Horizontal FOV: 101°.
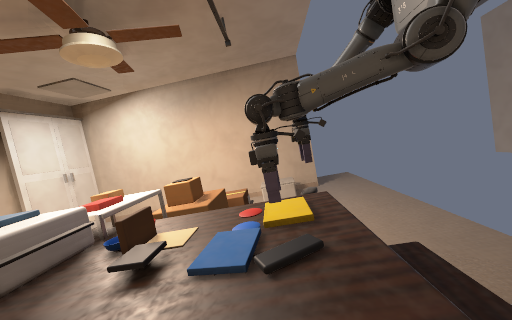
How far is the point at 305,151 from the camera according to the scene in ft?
2.670

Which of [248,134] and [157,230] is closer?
[157,230]

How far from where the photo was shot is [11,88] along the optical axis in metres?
3.345

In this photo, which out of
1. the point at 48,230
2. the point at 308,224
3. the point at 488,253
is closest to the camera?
the point at 308,224

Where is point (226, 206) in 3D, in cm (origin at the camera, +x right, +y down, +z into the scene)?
(-35.4, 55.9, 254.0)

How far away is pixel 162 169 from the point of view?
4598 millimetres

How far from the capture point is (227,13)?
2.536 metres

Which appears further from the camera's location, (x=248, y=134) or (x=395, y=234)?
(x=248, y=134)

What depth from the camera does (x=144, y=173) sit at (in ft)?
15.210

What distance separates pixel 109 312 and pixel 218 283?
0.241 m

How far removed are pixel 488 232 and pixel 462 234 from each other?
18.2cm

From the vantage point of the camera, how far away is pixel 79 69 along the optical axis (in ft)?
10.391

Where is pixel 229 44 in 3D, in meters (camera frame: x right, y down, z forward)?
(-0.336, -1.465, 2.682)

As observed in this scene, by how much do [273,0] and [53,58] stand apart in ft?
9.566

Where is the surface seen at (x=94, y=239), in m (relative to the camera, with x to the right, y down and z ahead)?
(-0.781, 0.384, 1.022)

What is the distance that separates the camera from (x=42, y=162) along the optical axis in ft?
12.118

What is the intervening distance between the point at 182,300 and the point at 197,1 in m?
2.712

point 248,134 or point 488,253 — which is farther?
point 248,134

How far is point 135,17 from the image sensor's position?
7.558 feet

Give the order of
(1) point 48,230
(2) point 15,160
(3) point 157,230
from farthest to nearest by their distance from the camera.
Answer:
(2) point 15,160
(3) point 157,230
(1) point 48,230

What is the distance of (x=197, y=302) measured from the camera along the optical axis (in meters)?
0.442

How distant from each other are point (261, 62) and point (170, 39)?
1923mm

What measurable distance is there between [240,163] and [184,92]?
1891mm
